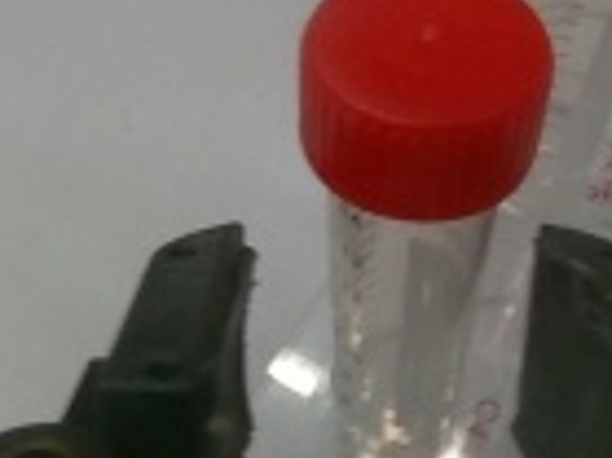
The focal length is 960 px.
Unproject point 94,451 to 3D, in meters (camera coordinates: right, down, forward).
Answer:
(-0.016, 0.017, 0.071)

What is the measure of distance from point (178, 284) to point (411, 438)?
0.111ft

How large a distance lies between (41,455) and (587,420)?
1.85 inches

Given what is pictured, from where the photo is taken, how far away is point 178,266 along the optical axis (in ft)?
0.308

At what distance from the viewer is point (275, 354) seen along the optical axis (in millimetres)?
204

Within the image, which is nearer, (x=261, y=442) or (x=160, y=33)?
(x=261, y=442)

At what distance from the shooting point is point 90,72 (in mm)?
254

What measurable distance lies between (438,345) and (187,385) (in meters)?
0.025

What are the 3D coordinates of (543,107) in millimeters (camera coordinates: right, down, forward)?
(15, -8, 63)

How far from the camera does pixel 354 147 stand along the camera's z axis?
0.201ft

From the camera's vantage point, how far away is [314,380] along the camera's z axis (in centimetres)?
19.9

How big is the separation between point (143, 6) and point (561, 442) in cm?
20.8

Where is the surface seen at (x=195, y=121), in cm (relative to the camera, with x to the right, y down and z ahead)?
(-2.8, -2.7, 24.3)

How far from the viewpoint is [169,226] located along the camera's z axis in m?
0.224

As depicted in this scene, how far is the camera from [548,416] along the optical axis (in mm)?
94

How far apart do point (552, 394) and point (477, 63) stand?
0.141ft

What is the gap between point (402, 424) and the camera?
10.0cm

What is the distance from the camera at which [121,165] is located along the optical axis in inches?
9.27

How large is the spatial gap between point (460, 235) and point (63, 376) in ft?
0.487
